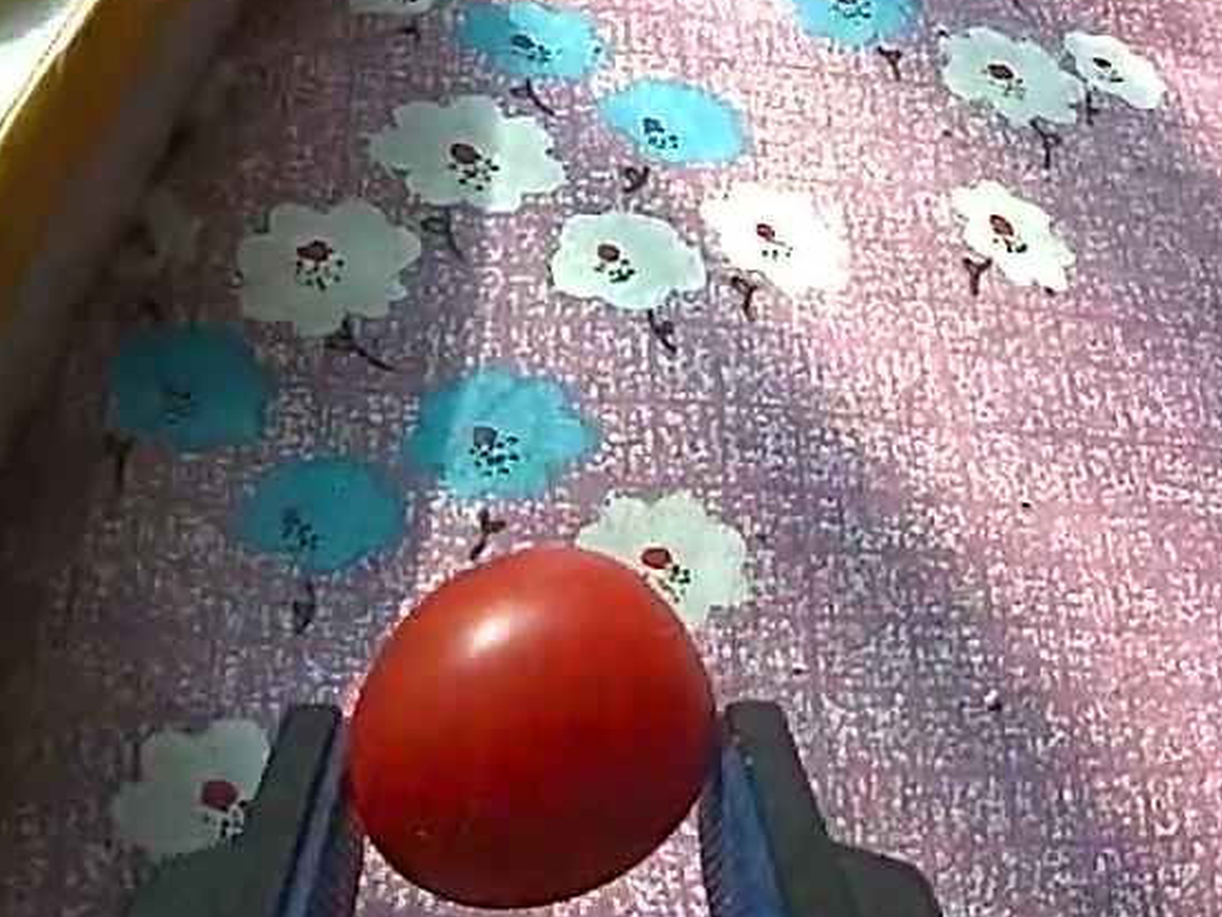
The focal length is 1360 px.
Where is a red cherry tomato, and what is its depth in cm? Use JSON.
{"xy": [539, 712], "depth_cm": 10.1}
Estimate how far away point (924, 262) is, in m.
0.197
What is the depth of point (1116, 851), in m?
0.152
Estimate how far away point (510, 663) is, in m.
0.102
